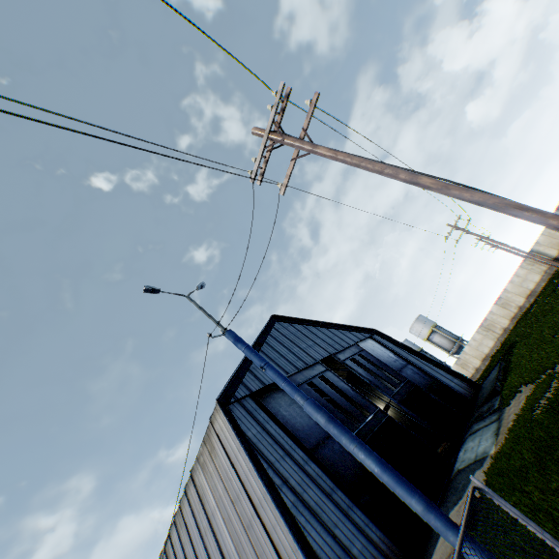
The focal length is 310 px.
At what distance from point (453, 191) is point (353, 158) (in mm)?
2022

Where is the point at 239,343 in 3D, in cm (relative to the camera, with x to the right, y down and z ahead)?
(-99, 158, 756)

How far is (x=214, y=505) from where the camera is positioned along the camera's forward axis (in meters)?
16.2

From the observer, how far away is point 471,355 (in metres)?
48.4

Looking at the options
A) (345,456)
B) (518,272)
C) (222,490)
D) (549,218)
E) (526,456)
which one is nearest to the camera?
(549,218)

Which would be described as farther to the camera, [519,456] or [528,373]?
[528,373]

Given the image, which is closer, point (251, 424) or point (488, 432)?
point (251, 424)

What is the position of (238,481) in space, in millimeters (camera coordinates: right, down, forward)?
(-1983, 9684, 14705)

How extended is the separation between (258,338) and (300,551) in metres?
14.5

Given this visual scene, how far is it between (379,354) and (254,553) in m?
20.4

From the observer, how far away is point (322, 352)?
86.7 ft

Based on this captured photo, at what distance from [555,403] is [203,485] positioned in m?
17.0

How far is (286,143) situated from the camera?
7.36 m

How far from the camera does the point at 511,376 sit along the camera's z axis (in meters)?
21.2

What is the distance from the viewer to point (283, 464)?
14892 millimetres

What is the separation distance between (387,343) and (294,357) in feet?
45.1

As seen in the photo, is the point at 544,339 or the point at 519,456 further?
the point at 544,339

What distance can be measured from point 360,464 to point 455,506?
5.04 meters

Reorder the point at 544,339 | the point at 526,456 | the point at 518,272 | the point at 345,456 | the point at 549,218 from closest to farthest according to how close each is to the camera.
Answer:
the point at 549,218 < the point at 526,456 < the point at 345,456 < the point at 544,339 < the point at 518,272

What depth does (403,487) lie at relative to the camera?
5282 mm

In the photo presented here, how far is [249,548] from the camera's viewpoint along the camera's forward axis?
13768 millimetres

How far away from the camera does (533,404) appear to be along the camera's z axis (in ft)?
48.0

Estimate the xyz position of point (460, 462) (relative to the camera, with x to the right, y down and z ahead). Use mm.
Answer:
(10263, 10402, 17749)
